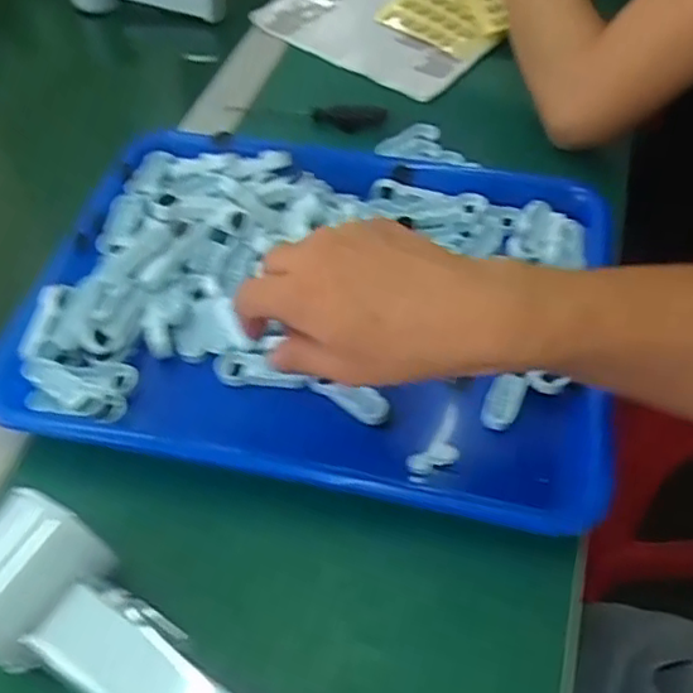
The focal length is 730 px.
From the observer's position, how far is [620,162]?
0.573 metres

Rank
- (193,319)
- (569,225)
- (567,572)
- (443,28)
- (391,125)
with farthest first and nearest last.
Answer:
1. (443,28)
2. (391,125)
3. (569,225)
4. (193,319)
5. (567,572)

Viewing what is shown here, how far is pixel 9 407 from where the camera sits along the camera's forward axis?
0.386 m

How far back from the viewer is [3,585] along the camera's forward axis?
0.304 metres

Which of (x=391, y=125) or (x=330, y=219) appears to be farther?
(x=391, y=125)

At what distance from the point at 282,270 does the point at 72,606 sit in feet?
0.557

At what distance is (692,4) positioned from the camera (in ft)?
1.421

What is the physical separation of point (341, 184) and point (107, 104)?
62.5 cm

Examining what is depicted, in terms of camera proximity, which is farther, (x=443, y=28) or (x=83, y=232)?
(x=443, y=28)

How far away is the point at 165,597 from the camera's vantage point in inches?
14.36

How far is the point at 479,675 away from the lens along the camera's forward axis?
0.337 m

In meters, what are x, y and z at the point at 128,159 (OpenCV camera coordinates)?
(-0.146, -0.125, 0.485)

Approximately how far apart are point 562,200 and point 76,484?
1.121ft

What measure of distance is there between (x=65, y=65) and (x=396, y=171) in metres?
0.658

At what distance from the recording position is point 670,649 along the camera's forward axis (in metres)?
0.438

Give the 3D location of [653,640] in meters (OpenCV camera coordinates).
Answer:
(0.183, 0.175, 0.444)

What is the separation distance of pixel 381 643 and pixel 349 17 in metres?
0.502

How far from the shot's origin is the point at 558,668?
0.338 m

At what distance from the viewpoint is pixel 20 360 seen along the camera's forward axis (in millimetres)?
405

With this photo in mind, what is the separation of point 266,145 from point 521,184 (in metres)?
0.176

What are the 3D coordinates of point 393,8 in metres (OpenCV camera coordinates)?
(0.042, -0.306, 0.650)

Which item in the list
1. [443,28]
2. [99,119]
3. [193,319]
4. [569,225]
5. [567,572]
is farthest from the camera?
[99,119]
